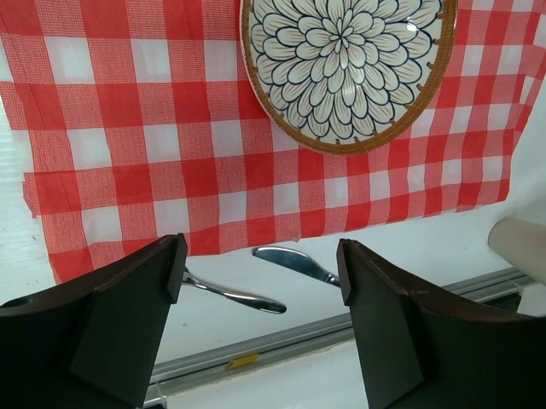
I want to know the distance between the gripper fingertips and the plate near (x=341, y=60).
23.0 cm
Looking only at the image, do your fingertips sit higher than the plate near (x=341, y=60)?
no
